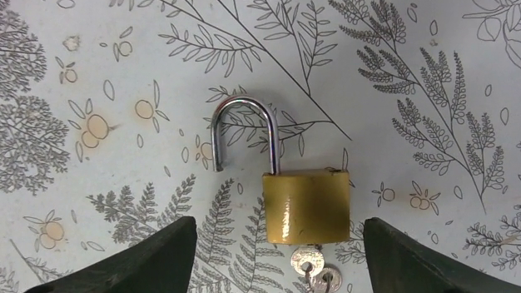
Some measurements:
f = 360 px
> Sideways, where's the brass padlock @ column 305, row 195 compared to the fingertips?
1.1 centimeters to the right
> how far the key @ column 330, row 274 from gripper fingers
4.4 centimeters
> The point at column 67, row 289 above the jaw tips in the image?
no
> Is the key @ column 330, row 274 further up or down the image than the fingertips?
down
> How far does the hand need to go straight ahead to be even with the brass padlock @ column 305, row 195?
0.8 centimeters
